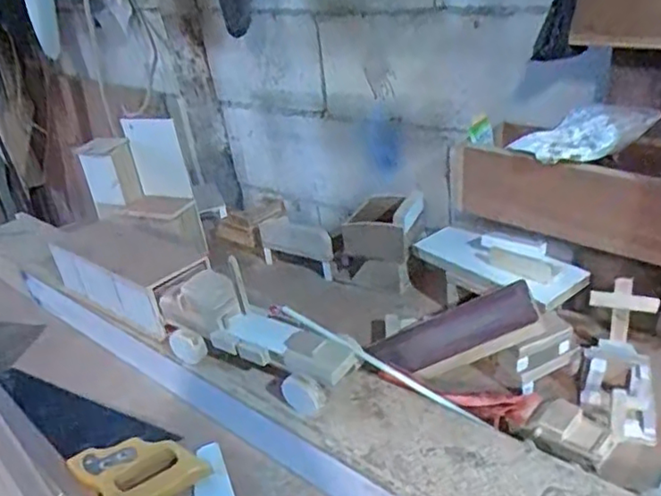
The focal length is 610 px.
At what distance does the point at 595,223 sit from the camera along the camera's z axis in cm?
79.1

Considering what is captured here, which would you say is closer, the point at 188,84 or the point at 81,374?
the point at 81,374

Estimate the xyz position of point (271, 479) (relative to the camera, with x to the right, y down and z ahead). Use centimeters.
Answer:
(-6.5, 25.1, 66.5)

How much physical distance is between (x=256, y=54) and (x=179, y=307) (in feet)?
2.302

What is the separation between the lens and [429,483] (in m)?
0.554

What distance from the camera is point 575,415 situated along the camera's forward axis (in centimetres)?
64.6

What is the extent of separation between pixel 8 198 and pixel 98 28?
114.7 cm

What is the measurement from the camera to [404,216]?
3.008 feet

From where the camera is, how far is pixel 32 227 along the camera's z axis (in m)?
1.228

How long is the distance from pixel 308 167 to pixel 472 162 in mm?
641

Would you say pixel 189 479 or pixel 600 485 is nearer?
pixel 600 485

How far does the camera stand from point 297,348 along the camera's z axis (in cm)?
66.9

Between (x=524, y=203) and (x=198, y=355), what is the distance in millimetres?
471

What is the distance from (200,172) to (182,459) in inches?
44.00

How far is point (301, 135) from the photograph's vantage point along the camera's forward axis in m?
1.365

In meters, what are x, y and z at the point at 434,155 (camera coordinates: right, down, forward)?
(0.196, -0.174, 1.157)

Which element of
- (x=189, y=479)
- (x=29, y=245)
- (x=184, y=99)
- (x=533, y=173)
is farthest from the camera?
(x=184, y=99)

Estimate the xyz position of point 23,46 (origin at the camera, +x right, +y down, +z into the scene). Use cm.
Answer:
(-93.8, -61.7, 186.1)

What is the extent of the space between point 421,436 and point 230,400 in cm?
23.3

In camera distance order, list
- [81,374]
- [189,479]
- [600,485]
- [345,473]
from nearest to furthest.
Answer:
[600,485] → [345,473] → [189,479] → [81,374]

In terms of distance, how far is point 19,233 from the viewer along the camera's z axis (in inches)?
47.69

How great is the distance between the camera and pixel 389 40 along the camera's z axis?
1085mm

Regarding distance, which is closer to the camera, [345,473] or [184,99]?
[345,473]
